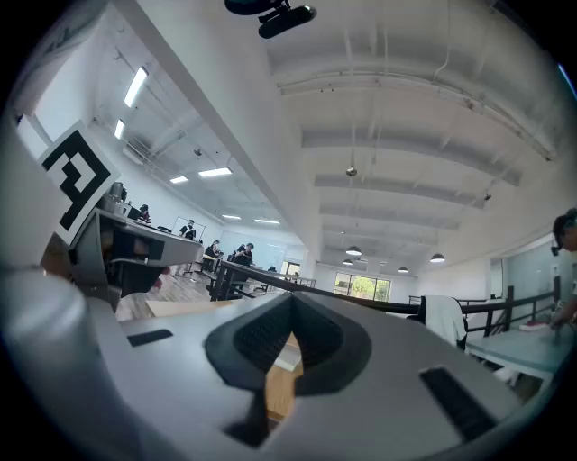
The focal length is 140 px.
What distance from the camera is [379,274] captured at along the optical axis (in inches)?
216.76

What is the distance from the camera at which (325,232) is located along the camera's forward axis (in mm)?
6184

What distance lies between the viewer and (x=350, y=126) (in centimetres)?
208.6

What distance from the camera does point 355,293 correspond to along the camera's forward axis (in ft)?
17.68

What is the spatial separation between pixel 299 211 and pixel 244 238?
373.8 cm

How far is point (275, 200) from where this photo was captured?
2.33m

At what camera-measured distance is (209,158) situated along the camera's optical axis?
11.702 ft

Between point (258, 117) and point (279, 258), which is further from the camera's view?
point (279, 258)

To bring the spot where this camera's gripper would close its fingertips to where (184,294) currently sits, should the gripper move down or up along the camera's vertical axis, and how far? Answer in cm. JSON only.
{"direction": "down", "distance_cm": 127.3}

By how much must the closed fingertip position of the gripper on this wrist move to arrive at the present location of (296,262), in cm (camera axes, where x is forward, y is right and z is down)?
(545.2, 26.3, 140.4)

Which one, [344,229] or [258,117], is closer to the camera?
[258,117]

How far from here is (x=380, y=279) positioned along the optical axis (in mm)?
5422

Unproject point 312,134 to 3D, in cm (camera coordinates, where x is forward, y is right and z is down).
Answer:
(251.9, 47.1, -197.0)

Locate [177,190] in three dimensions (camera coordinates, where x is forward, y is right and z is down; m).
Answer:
(4.604, -4.711, -1.560)

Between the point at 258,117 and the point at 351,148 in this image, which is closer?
the point at 258,117

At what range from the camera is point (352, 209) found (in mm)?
4614

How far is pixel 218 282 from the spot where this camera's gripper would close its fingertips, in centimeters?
157.7

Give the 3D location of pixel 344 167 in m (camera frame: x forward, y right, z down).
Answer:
(3.109, 1.373, -1.503)

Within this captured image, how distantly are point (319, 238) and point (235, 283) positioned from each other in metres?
4.78

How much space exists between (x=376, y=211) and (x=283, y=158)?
12.792 ft

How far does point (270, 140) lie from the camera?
5.871 ft

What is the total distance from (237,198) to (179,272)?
379.6cm

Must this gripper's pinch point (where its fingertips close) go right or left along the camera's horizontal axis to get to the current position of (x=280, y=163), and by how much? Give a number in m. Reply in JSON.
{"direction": "left", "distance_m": 0.149}

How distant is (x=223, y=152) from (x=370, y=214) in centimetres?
511.3

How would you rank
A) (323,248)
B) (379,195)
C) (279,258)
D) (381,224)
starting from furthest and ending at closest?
1. (323,248)
2. (279,258)
3. (381,224)
4. (379,195)

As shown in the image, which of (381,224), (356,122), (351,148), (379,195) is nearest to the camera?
(356,122)

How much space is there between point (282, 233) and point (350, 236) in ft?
10.17
